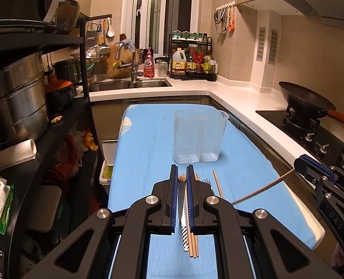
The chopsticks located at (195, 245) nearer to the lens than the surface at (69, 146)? Yes
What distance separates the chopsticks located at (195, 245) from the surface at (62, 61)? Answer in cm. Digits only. 111.1
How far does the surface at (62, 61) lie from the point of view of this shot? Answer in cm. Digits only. 72.5
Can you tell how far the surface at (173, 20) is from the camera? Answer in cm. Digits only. 124.9
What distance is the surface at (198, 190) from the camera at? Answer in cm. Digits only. 9.1
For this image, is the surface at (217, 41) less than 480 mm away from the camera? No
